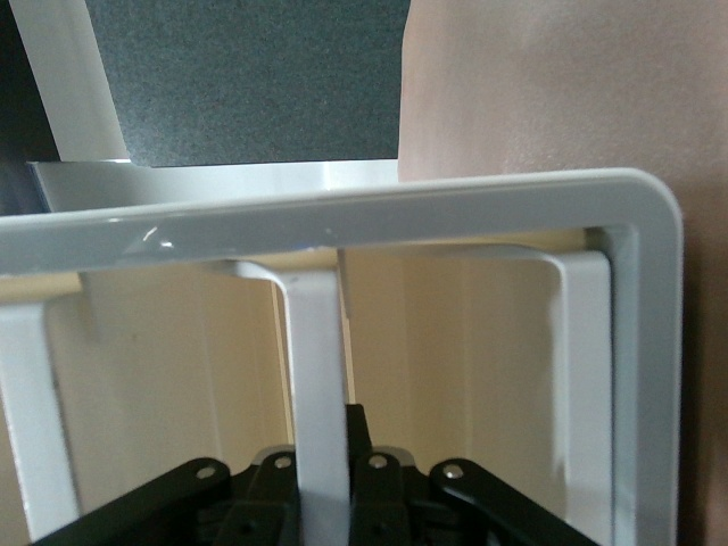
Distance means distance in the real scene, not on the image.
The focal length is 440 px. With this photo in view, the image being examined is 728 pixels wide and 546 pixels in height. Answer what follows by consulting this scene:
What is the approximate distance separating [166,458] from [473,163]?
0.22 m

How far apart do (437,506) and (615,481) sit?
0.05 meters

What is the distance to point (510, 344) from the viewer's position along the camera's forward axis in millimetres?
168

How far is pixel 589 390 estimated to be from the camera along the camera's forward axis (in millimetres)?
109

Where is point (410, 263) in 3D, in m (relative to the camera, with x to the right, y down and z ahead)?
(0.026, -0.009, 0.266)

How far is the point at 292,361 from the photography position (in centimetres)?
10.2

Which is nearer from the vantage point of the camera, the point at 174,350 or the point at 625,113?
the point at 625,113

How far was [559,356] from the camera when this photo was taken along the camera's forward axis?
11.4 cm

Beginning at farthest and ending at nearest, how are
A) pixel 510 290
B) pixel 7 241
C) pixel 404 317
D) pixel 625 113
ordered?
pixel 404 317 → pixel 510 290 → pixel 625 113 → pixel 7 241

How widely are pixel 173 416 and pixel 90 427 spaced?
45 millimetres

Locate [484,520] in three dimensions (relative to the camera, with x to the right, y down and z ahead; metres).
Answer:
(0.026, 0.055, 0.098)

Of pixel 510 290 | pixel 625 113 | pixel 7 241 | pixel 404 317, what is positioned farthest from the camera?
pixel 404 317

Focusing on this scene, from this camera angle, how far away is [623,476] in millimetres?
110

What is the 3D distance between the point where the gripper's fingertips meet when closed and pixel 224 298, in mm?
92

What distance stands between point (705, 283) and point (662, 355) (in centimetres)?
2.1

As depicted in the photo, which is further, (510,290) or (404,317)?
(404,317)

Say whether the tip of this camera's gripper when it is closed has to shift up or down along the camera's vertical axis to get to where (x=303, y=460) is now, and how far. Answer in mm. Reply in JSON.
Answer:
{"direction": "up", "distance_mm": 19}

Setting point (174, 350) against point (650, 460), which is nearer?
point (650, 460)

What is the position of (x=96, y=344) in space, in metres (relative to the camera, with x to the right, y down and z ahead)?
(-0.074, 0.018, 0.120)

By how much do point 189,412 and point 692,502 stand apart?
0.539 ft

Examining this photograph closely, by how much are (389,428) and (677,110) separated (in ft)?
0.78

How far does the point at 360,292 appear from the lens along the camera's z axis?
26.8cm

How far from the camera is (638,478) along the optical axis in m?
0.11

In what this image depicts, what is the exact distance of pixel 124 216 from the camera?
0.311 ft

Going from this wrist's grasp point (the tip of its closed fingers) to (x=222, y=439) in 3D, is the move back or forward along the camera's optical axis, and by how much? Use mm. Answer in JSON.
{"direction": "forward", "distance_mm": 36}

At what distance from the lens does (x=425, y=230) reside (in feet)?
0.32

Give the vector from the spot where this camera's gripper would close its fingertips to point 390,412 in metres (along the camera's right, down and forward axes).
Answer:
(0.026, 0.026, 0.125)
